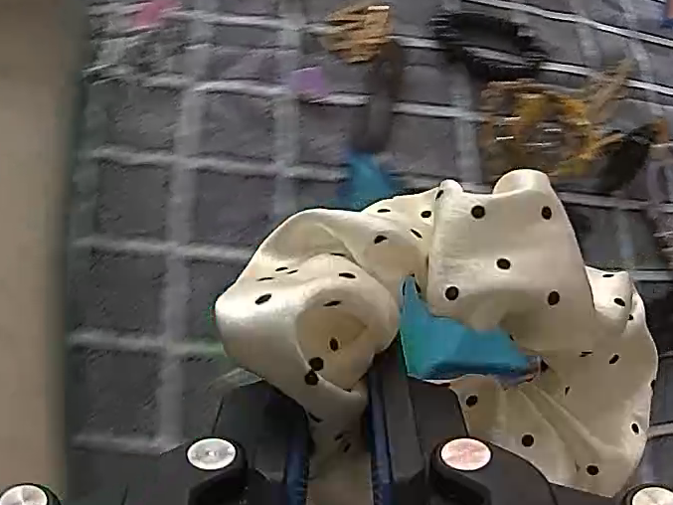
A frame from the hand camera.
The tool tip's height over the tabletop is 0.11 metres.
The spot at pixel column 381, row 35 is 0.00 metres above the tabletop.
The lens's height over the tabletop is 0.24 metres.
